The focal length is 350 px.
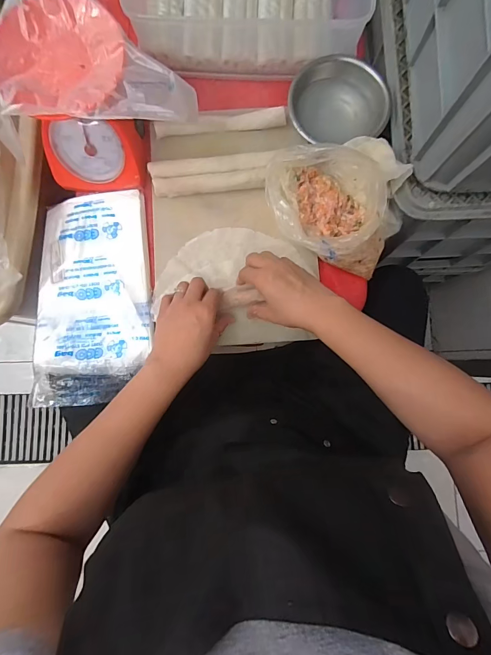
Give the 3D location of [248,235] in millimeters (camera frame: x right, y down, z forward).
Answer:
(6, -148, 556)

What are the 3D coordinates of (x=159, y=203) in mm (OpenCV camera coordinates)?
(-139, -199, 557)

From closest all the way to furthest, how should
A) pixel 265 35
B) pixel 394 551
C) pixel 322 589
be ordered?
pixel 322 589 → pixel 394 551 → pixel 265 35

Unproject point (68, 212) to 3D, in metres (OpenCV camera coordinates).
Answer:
(-0.286, -0.185, 0.559)

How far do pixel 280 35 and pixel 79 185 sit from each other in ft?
1.371

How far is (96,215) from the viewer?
55.7 centimetres

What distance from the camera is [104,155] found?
535 millimetres

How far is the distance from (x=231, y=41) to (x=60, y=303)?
20.10 inches

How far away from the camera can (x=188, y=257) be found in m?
0.556

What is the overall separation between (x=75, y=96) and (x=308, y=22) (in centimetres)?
42.1

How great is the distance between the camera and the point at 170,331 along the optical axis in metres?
0.447

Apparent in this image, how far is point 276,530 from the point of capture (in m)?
0.208

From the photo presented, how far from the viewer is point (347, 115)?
0.583m

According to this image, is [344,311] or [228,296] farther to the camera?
[228,296]

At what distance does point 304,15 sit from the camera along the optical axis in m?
0.584

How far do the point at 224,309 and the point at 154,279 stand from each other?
0.426 ft

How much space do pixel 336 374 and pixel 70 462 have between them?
370 millimetres

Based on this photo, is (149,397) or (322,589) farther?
(149,397)

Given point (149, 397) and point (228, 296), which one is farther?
point (228, 296)

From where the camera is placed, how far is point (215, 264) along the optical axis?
0.556 meters

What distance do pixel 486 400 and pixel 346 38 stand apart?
578 mm

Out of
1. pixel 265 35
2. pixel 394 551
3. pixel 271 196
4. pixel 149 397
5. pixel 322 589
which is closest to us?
pixel 322 589

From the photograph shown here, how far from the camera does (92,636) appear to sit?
192 mm
